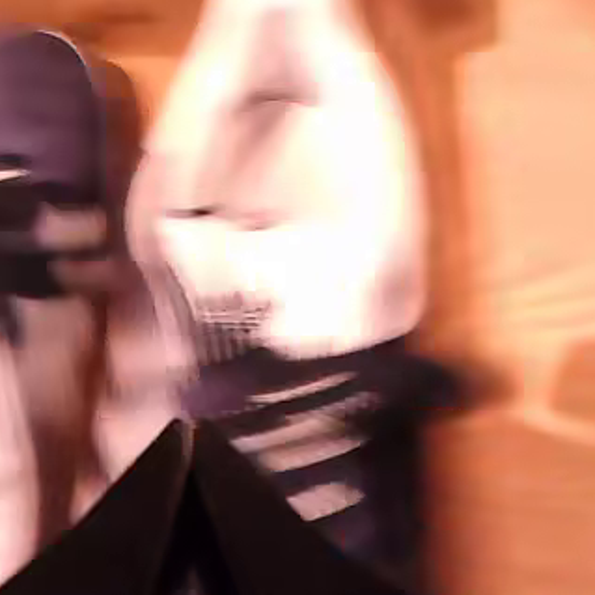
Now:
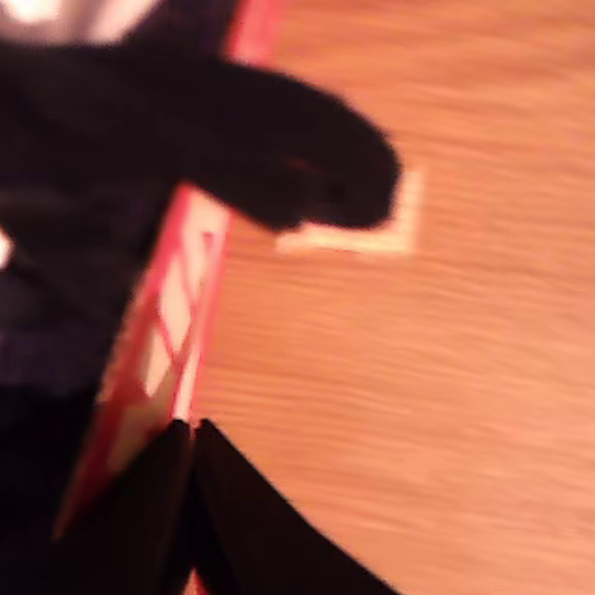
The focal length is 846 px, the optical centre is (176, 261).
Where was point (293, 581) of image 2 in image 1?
on the gripper
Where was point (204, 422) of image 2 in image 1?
on the gripper
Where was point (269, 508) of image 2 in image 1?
on the gripper
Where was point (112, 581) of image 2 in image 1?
on the gripper
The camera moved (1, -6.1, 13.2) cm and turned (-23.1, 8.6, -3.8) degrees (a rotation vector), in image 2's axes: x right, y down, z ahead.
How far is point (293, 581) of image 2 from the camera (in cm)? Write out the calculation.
Match in image 1: it moves with the camera, so can't triangulate
Depth by eye ≈ 8.4 cm
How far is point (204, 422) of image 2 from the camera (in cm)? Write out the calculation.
Match in image 1: it moves with the camera, so can't triangulate
Depth by eye ≈ 13.0 cm
